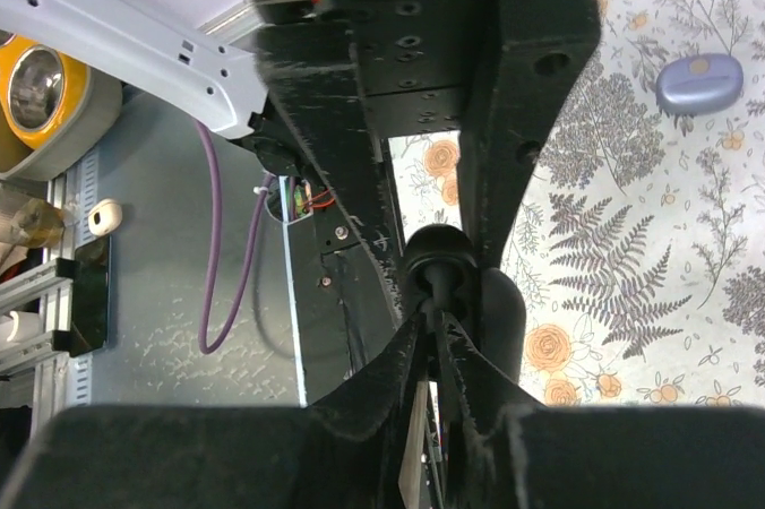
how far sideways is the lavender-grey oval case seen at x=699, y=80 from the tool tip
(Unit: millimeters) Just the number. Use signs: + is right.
+214
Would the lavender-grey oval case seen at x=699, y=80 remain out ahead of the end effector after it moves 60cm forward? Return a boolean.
false
